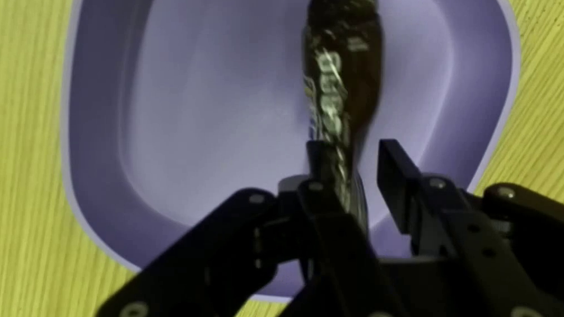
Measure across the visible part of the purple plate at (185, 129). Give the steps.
True size ≈ 18.6 cm
Edges: (63, 98), (513, 98)
Size in the image = 513 - 63 = 450 px
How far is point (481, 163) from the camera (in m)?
0.19
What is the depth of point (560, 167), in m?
0.23
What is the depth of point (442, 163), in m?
0.21
